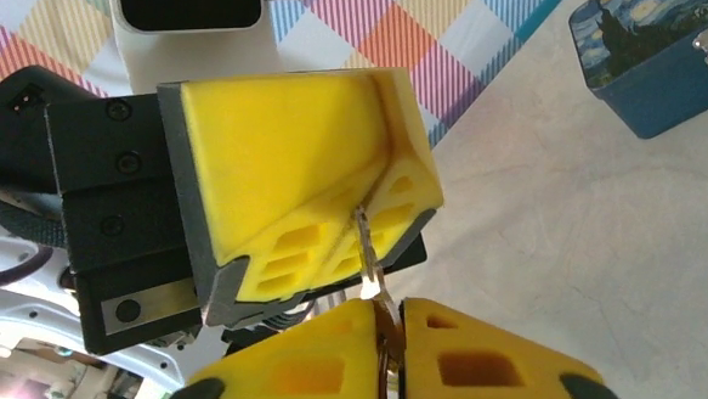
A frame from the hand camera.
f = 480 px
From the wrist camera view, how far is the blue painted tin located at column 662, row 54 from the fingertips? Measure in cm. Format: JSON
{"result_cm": 33.6}

